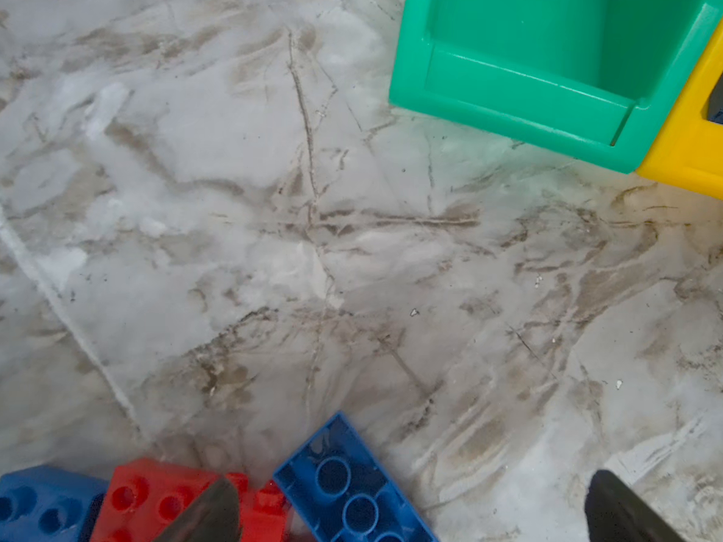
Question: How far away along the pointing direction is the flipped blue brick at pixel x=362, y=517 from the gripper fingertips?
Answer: 3.4 centimetres ahead.

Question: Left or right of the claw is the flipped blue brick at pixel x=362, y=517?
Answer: Left!

